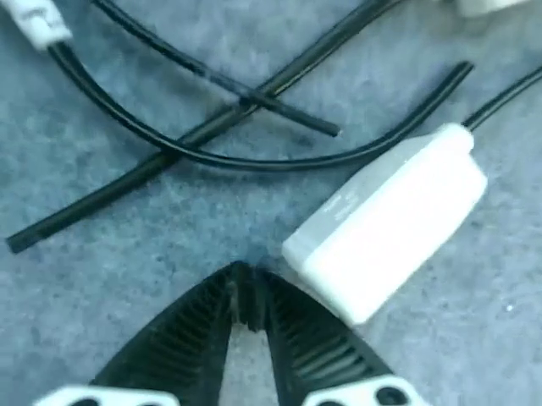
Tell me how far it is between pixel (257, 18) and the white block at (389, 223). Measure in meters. 0.065 meters
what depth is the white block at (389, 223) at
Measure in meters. 0.082 meters
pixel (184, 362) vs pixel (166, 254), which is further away Pixel (166, 254)
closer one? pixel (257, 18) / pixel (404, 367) Pixel (257, 18)
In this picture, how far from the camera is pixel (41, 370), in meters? 0.113 meters
